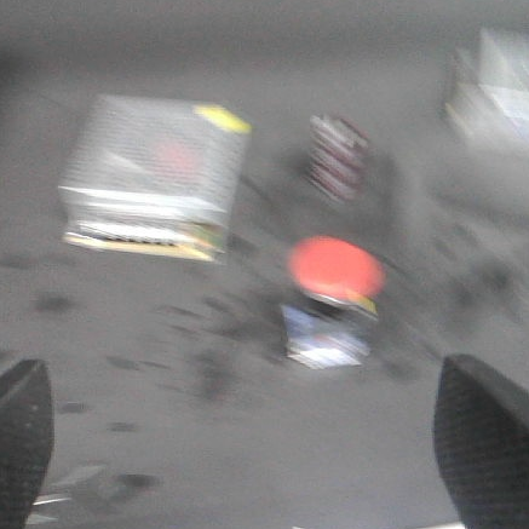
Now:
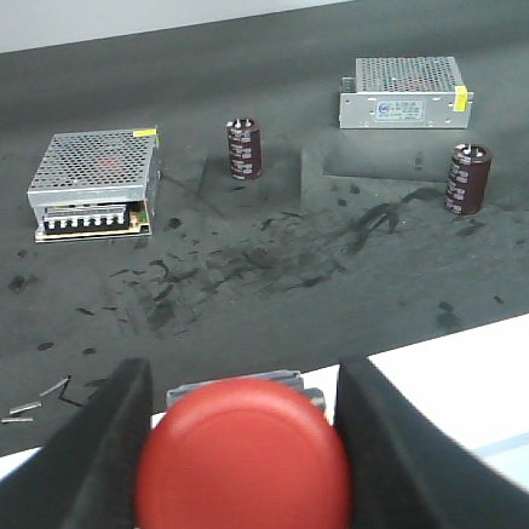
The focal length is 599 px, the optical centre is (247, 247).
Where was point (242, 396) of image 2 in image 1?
moved
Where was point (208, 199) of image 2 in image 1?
[285, 216]
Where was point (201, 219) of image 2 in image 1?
[274, 246]
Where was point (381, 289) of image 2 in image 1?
hidden
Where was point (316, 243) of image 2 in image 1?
[409, 311]
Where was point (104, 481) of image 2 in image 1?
on the gripper
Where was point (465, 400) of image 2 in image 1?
out of view
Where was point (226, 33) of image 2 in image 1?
out of view
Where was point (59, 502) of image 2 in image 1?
on the gripper
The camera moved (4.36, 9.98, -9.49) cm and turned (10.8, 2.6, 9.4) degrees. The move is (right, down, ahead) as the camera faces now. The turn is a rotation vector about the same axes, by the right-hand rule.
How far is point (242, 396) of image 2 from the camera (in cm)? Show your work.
Match in image 1: it moved, so can't triangulate
Depth ≈ 9.2 cm
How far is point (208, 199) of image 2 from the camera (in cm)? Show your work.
Match in image 1: (285, 216)
Lens distortion: small
Corrected for the turn = (285, 216) rotated by (-10.8, -2.6, -9.4) degrees = (262, 325)
Shift in y = 325 − 199 = 126 px
Pixels from centre = 325 − 247 = 78 px
Depth = (focal length × move down − pixels from centre × move ahead) ÷ shift = (599 × 9.98 − 78 × (-9.49)) ÷ 126 = (5978.02 − (-740.22)) ÷ 126 = 6718.24 ÷ 126 = 53.3 cm
